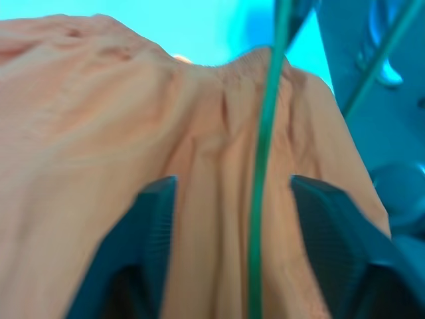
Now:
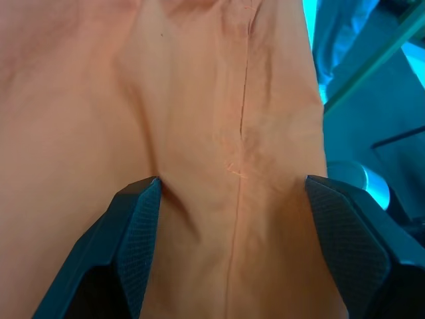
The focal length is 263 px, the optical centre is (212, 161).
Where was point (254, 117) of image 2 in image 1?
hidden
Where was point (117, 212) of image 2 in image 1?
on the gripper
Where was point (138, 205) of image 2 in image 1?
on the gripper
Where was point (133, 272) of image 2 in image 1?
on the gripper
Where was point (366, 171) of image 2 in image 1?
[424, 166]
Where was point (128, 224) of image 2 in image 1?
on the gripper
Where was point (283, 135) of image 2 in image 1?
hidden
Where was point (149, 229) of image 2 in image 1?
on the gripper
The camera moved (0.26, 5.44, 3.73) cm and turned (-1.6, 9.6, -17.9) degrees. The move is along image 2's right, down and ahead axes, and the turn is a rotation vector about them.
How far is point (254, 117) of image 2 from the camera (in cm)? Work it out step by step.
In image 1: hidden, so can't triangulate
Depth ~ 12.1 cm
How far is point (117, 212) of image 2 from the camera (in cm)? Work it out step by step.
In image 1: it moves with the camera, so can't triangulate
Depth ~ 7.2 cm
